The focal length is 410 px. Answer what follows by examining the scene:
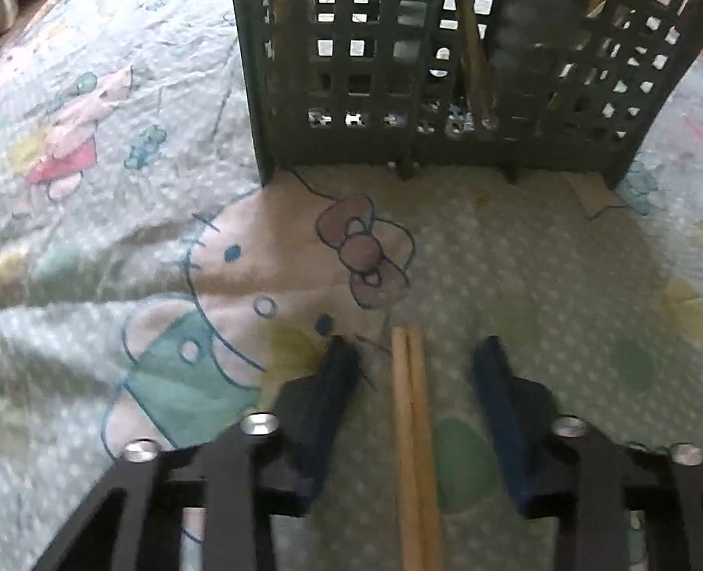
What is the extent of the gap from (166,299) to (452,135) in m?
0.124

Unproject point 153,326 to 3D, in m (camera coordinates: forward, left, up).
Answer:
(0.123, 0.066, -0.014)

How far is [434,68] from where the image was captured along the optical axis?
123 millimetres

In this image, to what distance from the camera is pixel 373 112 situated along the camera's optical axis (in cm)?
14.0

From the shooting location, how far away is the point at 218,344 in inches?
4.80

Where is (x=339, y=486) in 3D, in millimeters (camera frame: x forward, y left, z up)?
(103, 5, -55)

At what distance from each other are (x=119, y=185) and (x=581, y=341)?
0.194 metres

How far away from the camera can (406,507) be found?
9.9 cm

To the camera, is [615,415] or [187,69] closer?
[615,415]

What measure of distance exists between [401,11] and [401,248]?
8.0 cm

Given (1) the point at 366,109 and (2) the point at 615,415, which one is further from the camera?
(1) the point at 366,109

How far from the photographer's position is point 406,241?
0.143 metres

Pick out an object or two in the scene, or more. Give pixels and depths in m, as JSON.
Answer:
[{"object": "dark green rack", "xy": [447, 50], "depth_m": 0.119}, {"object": "cloth", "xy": [84, 202], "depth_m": 0.148}]

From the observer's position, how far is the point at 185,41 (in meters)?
0.216

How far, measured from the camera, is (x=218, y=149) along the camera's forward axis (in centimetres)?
16.4

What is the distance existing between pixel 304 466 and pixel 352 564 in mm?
44

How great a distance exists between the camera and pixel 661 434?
0.349 feet
